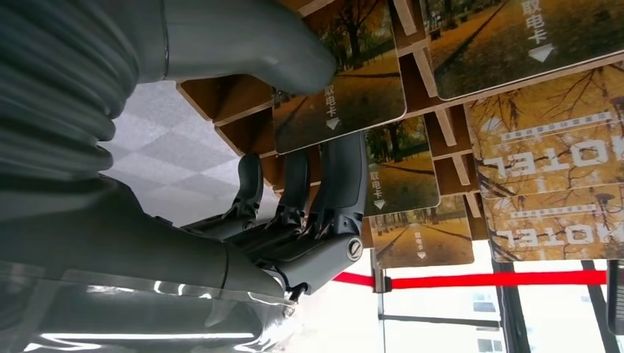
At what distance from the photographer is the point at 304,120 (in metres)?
0.119

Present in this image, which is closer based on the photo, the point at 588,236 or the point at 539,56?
the point at 539,56

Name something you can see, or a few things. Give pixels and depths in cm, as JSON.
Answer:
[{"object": "card", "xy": [346, 103], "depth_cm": 11.1}, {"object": "rack", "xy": [221, 99], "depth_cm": 15.4}]

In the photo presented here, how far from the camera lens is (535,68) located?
0.082 m

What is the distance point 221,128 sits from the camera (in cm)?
15.5

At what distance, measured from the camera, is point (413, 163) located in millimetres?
140

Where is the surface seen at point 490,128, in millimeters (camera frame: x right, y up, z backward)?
(70, 20, -122)

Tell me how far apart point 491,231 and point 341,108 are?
10.4 cm

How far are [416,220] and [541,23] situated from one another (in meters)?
0.115

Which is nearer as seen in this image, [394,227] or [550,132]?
[550,132]

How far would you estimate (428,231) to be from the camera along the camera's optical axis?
6.80 inches

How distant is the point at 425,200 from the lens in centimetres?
13.8

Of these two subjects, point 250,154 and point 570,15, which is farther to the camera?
point 250,154

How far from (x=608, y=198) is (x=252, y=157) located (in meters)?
0.162

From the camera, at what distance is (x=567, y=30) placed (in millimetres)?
78

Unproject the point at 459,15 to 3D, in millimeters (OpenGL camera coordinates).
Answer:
(43, 48, -91)

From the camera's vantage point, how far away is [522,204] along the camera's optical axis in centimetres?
15.0

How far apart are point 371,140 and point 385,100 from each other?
0.047 m
